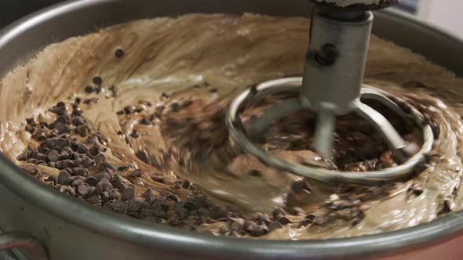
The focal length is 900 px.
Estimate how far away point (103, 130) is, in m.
0.89
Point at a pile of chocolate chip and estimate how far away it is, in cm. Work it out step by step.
Location: (107, 187)
Opposite edges: (27, 128), (304, 222)
Size in pixels = √((304 − 27)² + (222 − 128)²) = 293 px
Physical size ≈ 25.5 cm
Distance from the camera = focal length × physical size ÷ size in pixels = 900 × 25.5 ÷ 293 = 78.3 cm
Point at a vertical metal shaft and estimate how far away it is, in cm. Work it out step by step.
Location: (336, 59)
Opposite edges: (318, 112), (344, 12)
Size in pixels = √((344 − 318)² + (112 − 12)²) = 103 px
Physical size ≈ 9.3 cm
Distance from the camera = focal length × physical size ÷ size in pixels = 900 × 9.3 ÷ 103 = 81.3 cm
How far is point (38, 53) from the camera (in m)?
0.90
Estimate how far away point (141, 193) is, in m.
0.78
